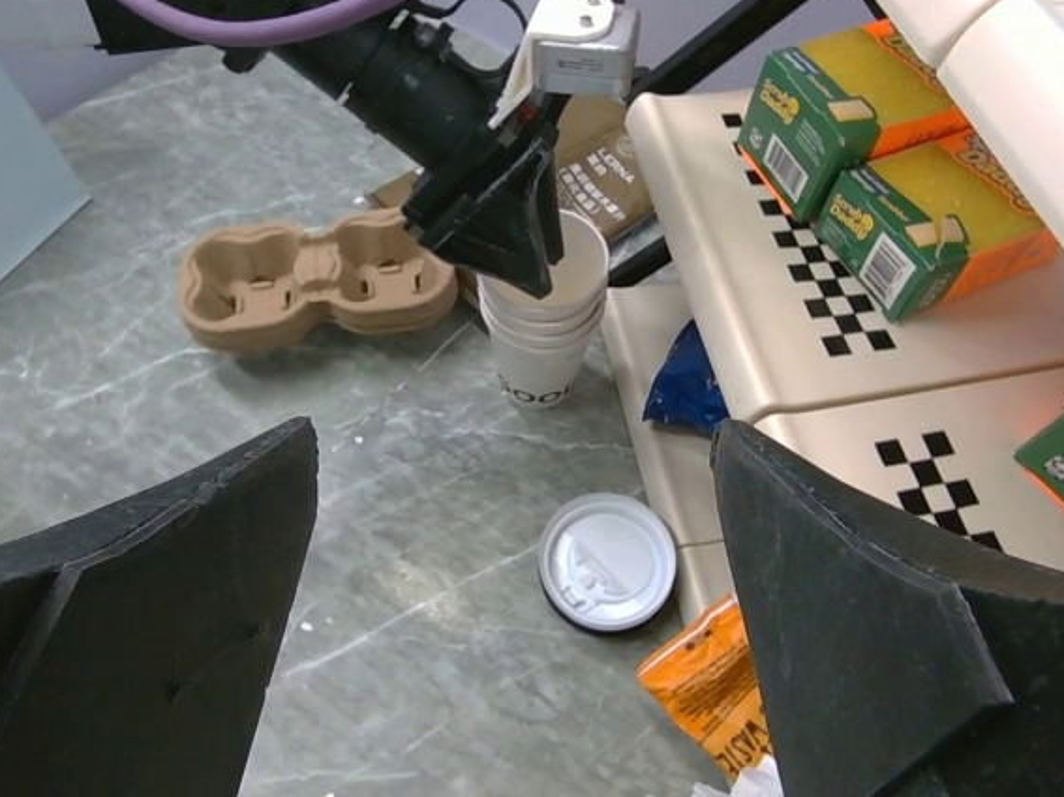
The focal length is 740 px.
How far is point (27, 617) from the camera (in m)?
0.066
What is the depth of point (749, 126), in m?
0.431
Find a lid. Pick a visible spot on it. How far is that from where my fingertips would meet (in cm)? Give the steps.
Where the fingertips would meet: pixel (516, 434), depth ≈ 14.9 cm
Lid: pixel (607, 557), depth ≈ 50.8 cm
Forward = object depth - fingertip depth = 50.8 - 14.9 = 35.9 cm
Right of the fingertips ≈ 5.0 cm
Down from the fingertips ≈ 13.0 cm
Distance = sqrt(forward^2 + right^2 + down^2) = sqrt(35.9^2 + 5.0^2 + 13.0^2) = 38.5 cm
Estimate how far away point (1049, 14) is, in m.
0.177
